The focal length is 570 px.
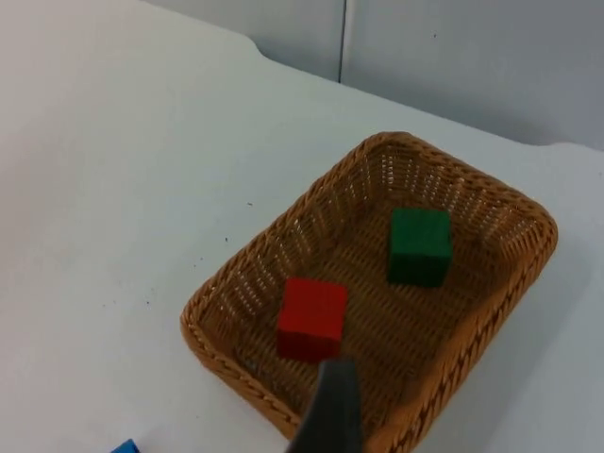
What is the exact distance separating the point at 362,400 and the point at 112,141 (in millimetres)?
400

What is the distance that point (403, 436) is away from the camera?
1.258 feet

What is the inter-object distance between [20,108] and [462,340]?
55.8 cm

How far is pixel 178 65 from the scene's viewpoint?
2.383 feet

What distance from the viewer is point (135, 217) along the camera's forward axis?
579 mm

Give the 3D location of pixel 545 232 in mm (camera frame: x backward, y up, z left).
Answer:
(-485, 8, -205)

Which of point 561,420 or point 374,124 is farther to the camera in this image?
point 374,124

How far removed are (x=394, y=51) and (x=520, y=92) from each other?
0.15 meters

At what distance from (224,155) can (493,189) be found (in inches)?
11.23

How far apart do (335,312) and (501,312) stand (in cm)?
12.7

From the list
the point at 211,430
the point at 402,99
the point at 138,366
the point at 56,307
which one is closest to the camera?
the point at 211,430

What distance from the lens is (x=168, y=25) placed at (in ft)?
2.55

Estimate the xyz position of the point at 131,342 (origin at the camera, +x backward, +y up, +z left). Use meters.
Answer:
(-0.496, -0.086, 0.145)

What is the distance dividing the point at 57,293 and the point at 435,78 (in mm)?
469

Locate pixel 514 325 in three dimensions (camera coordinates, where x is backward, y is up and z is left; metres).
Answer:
(-0.508, -0.072, -0.188)

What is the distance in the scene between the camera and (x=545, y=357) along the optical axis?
490 millimetres

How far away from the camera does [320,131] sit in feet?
2.15

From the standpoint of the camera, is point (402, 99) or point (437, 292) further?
point (402, 99)

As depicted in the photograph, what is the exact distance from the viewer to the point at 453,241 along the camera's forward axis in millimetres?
545

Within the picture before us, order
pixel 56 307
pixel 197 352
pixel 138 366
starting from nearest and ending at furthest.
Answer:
pixel 197 352 → pixel 138 366 → pixel 56 307

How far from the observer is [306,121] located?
2.184 ft

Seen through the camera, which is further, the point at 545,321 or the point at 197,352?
the point at 545,321

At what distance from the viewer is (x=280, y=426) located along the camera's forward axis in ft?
1.29
